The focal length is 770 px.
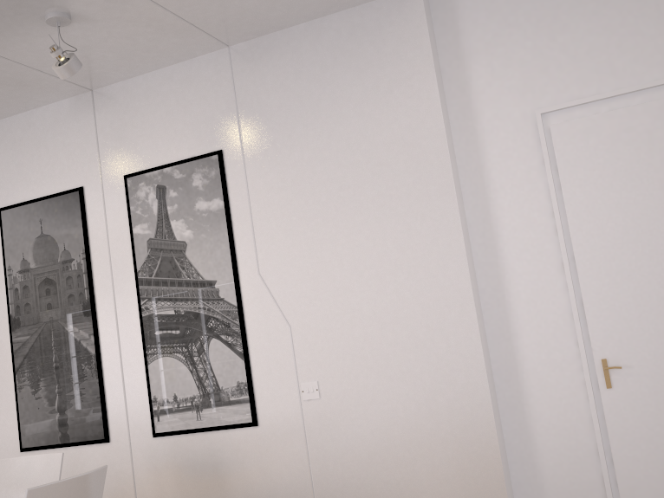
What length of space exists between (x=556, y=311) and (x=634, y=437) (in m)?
0.78

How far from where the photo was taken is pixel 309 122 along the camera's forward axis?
188 inches

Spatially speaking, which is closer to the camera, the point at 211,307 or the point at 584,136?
the point at 584,136

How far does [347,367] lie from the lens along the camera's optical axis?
15.0ft

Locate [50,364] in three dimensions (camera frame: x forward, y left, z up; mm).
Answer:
(5430, 1978, -810)

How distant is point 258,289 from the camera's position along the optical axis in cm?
485

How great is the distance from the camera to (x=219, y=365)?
16.1 ft

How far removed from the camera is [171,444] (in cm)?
503

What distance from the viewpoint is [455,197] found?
4.39 m

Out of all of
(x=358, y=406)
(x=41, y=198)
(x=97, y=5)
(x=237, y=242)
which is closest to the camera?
(x=97, y=5)

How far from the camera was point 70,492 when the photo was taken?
3186mm

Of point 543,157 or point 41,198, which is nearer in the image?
point 543,157

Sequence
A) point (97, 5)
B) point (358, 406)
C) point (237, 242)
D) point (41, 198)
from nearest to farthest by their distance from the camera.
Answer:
point (97, 5), point (358, 406), point (237, 242), point (41, 198)

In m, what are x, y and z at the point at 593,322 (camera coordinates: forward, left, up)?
(4.19, -1.43, -0.40)

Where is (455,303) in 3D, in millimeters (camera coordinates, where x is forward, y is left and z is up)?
(4355, -700, -309)

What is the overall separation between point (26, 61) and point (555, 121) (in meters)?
3.24

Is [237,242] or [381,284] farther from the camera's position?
[237,242]

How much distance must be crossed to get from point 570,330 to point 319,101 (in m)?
2.02

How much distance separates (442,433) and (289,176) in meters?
1.80

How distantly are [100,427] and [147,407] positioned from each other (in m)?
0.40

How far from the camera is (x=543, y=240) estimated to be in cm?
435

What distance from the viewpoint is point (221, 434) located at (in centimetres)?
489

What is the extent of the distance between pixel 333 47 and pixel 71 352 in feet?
9.02
